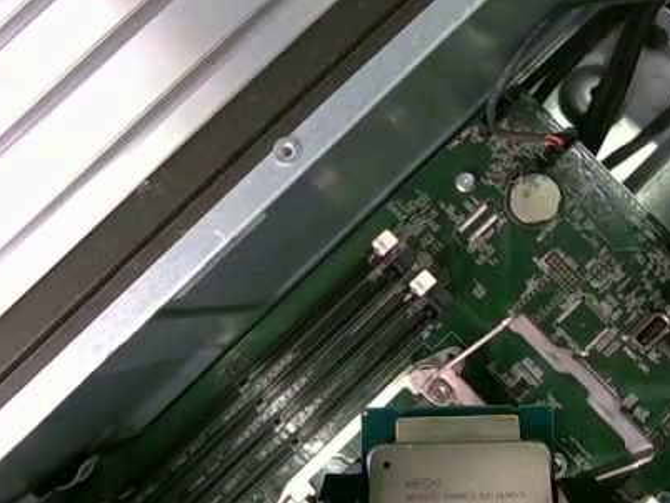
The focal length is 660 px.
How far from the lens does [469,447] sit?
14.5 cm

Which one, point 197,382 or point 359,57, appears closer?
point 359,57

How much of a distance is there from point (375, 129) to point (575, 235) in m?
0.141

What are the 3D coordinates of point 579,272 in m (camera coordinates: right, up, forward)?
(0.096, -0.008, 0.251)

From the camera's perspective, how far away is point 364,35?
11.6cm

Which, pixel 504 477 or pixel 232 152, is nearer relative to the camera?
pixel 232 152

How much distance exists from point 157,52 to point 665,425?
0.867 ft

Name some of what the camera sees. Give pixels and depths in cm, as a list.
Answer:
- thin silvery square-framed cpu cover (587, 387): 19.6 cm

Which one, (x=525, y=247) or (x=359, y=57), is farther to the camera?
(x=525, y=247)

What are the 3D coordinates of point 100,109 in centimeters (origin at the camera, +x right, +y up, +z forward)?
(-10.3, 6.3, 30.2)

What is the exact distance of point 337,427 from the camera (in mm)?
260

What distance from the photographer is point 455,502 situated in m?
0.143

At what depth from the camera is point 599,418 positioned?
0.246 meters

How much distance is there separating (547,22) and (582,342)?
12.1cm

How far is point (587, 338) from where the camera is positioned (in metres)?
0.249

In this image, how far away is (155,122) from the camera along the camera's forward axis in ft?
0.975

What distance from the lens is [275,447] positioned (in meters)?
0.264

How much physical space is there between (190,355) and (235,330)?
0.75 inches
